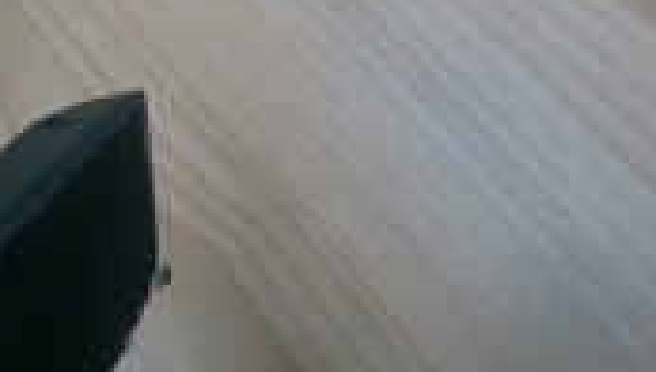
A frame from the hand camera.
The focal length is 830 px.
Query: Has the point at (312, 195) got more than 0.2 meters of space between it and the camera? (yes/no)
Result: no
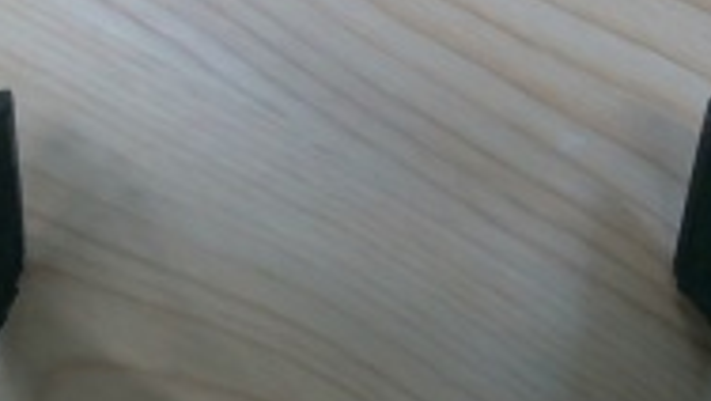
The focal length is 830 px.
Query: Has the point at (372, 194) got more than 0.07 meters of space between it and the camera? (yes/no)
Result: yes
